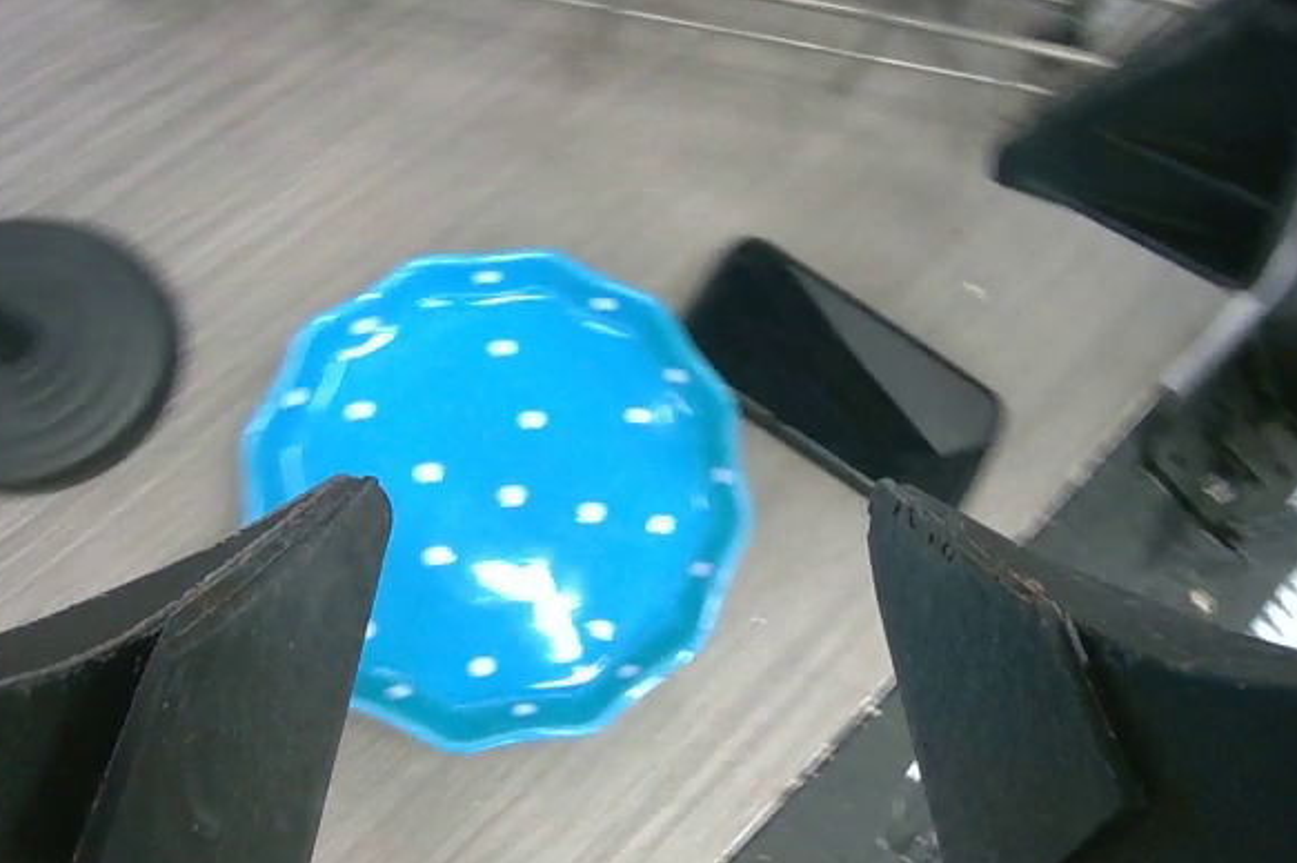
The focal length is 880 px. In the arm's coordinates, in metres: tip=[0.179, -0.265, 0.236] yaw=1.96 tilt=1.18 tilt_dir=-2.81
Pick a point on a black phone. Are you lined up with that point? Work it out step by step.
Black phone: at (853, 392)
Spot straight below the gripper: (547, 591)
Error right in the image: about 0.133 m
Error up in the image: about 0.089 m
Image right, in the arm's axes = (cos(yaw), sin(yaw)) = (cos(1.96), sin(1.96)) = (-0.379, 0.925)
Image up, in the arm's axes = (-sin(yaw), cos(yaw)) = (-0.925, -0.379)
Move = error right * image right + error up * image up = 0.133 * (-0.379, 0.925) + 0.089 * (-0.925, -0.379) = (-0.133, 0.089) m
New position = tip + move = (0.179, -0.265) + (-0.133, 0.089) = (0.046, -0.176) m
Distance to move = sqrt((-0.133)^2 + 0.089^2) = 0.160 m
Lined up (within 0.02 m)? 0.160 >= 0.02, so no
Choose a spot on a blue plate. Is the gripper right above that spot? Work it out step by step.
Blue plate: at (546, 430)
Spot straight below the gripper: (547, 591)
Error right in the image: about -0.003 m
Error up in the image: about 0.066 m
Image right, in the arm's axes = (cos(yaw), sin(yaw)) = (cos(1.96), sin(1.96)) = (-0.379, 0.925)
Image up, in the arm's axes = (-sin(yaw), cos(yaw)) = (-0.925, -0.379)
Move = error right * image right + error up * image up = -0.003 * (-0.379, 0.925) + 0.066 * (-0.925, -0.379) = (-0.060, -0.028) m
New position = tip + move = (0.179, -0.265) + (-0.060, -0.028) = (0.119, -0.293) m
Distance to move = sqrt((-0.060)^2 + (-0.028)^2) = 0.066 m
Lined up (within 0.02 m)? 0.066 >= 0.02, so no
